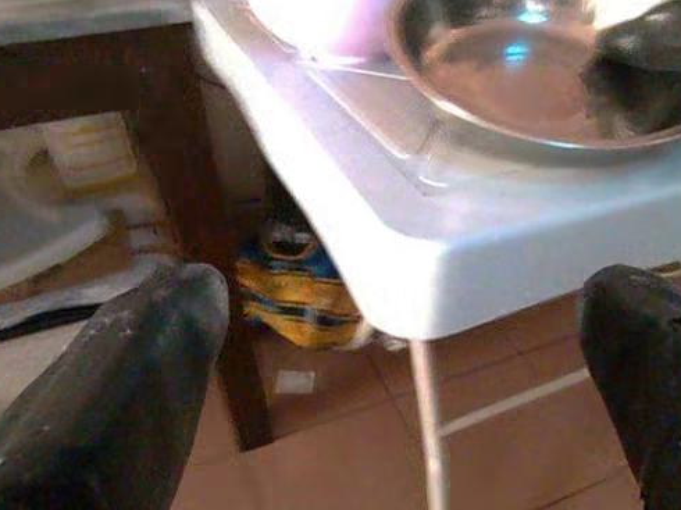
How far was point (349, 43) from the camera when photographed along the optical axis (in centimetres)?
32.7

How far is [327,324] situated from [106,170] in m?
0.48

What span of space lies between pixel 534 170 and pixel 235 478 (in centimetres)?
77.6

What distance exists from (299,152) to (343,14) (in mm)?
92

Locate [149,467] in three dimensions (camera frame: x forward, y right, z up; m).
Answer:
(0.071, -0.024, -0.026)

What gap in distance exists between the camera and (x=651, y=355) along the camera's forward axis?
0.07 meters

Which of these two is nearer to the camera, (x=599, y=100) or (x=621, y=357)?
(x=621, y=357)

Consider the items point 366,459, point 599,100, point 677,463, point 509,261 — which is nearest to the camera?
point 677,463

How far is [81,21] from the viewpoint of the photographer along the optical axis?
0.49 metres

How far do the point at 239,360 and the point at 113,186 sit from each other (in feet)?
1.44

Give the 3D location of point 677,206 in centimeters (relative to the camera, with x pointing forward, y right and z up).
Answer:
(22.3, 13.7, 2.0)

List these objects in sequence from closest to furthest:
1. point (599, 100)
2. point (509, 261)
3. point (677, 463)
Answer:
1. point (677, 463)
2. point (509, 261)
3. point (599, 100)

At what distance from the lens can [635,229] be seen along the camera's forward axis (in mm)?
222

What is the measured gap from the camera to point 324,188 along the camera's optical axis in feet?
0.81

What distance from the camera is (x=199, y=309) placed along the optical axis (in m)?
0.09

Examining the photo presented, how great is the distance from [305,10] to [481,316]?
0.20 meters

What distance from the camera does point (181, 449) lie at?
0.270ft

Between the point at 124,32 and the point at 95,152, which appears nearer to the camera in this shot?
the point at 124,32

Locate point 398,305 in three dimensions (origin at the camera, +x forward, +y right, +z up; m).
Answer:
(0.210, 0.022, -0.019)

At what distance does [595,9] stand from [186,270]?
0.29m

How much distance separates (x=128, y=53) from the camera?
0.52 m

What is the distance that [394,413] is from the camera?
93.2 cm

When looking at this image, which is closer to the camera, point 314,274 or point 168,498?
point 168,498
